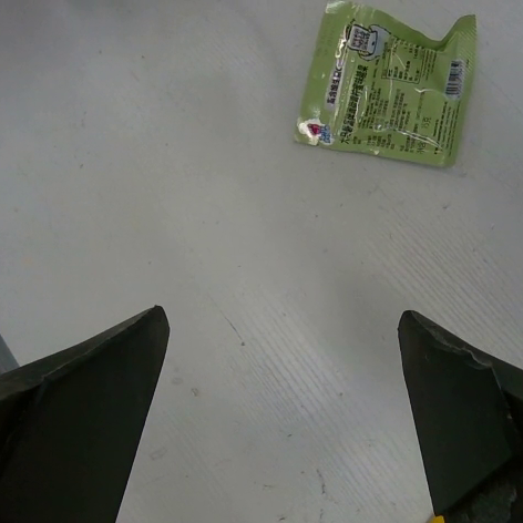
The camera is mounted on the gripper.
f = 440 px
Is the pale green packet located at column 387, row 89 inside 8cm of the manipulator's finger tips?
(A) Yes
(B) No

B

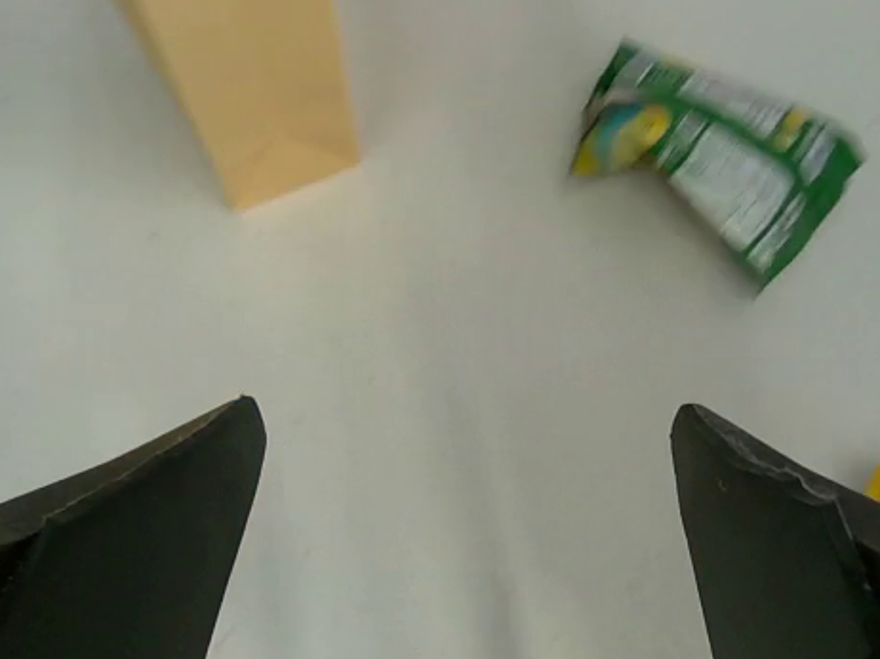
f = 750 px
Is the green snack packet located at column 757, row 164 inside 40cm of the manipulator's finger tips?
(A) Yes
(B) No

A

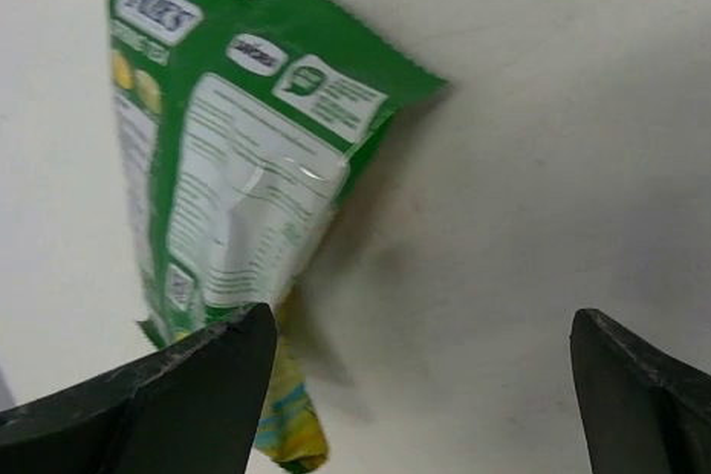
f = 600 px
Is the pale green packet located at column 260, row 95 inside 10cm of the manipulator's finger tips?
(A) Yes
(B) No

A

